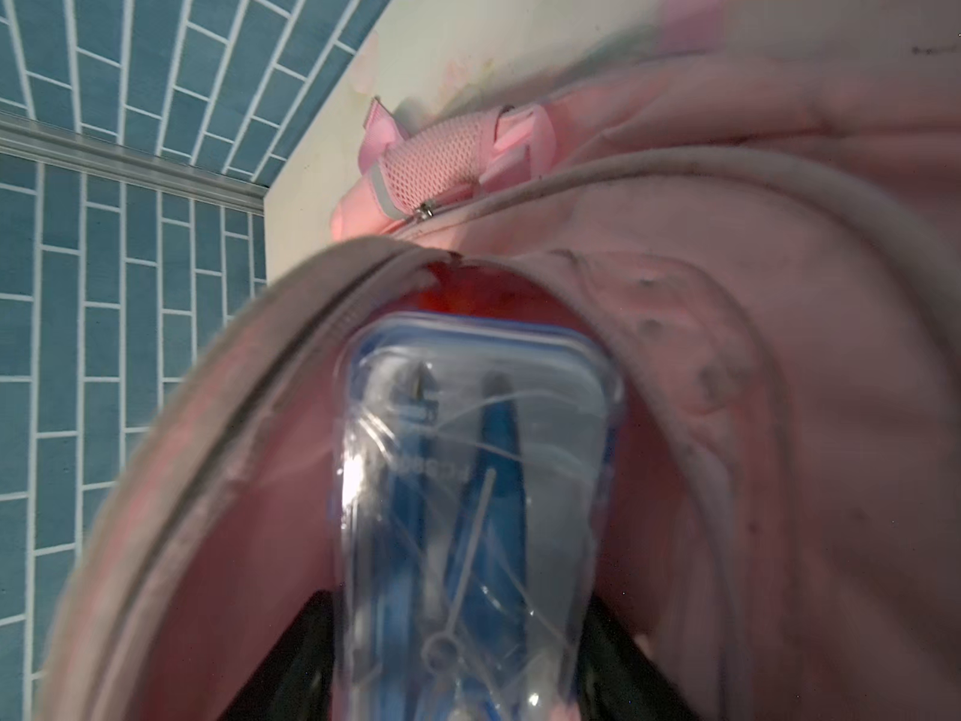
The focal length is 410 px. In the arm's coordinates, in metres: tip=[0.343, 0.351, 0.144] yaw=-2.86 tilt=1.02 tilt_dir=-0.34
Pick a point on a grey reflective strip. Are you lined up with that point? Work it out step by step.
Grey reflective strip: at (391, 211)
Spot straight below the gripper: (442, 609)
Offset right in the picture: about -0.133 m
Offset up in the picture: about 0.151 m
Picture right, in the arm's axes = (cos(yaw), sin(yaw)) = (cos(-2.86), sin(-2.86)) = (-0.961, -0.278)
Picture up, in the arm's axes = (-sin(yaw), cos(yaw)) = (0.278, -0.961)
Move = offset right * picture right + offset up * picture up = -0.133 * (-0.961, -0.278) + 0.151 * (0.278, -0.961) = (0.170, -0.108) m
Goal = tip + move = (0.343, 0.351) + (0.170, -0.108) = (0.513, 0.243) m
Distance to move = sqrt(0.170^2 + (-0.108)^2) = 0.201 m
Lined up (within 0.02 m)? 0.201 >= 0.02, so no
